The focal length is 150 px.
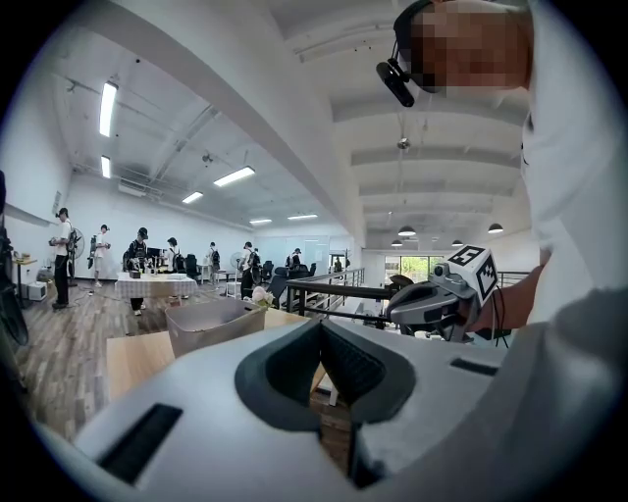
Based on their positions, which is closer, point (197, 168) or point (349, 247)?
point (197, 168)

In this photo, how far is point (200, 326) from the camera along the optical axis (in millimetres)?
530

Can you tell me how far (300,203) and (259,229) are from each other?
2113 mm

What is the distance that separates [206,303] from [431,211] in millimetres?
6398

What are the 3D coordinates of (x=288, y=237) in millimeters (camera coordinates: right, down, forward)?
(-1086, -460, 5891)

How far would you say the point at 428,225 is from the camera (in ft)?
17.181

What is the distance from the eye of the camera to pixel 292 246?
5.784m

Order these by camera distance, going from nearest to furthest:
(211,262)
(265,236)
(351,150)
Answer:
(351,150) < (211,262) < (265,236)

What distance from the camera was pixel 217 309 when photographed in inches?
24.21

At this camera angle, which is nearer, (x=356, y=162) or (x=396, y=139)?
(x=396, y=139)

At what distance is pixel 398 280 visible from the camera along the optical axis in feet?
2.195

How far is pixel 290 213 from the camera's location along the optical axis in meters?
6.018

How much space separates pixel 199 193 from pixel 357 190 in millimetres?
4699

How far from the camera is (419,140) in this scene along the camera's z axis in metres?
2.290

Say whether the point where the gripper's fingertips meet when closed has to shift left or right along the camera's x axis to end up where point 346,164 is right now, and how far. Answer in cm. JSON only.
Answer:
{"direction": "right", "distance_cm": 70.8}

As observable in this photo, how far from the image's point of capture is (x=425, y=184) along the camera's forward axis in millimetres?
3774

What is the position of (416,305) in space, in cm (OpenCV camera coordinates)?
(14.3, 8.0, 18.0)

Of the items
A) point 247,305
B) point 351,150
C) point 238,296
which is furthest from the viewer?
point 238,296

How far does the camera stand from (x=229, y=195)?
5026mm

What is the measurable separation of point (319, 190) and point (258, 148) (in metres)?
2.255

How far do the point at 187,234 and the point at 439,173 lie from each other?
8404mm

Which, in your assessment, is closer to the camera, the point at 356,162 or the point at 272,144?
the point at 272,144

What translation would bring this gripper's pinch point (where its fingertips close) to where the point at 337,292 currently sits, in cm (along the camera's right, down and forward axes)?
(15.2, 27.8, 98.2)

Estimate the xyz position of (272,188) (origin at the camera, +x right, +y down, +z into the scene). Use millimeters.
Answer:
(-1486, -2064, 4735)

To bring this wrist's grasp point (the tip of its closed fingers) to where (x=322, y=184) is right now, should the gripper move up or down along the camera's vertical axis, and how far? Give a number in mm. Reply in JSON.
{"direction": "up", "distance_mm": 883}

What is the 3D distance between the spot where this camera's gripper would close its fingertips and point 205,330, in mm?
452

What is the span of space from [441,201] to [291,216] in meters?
5.674
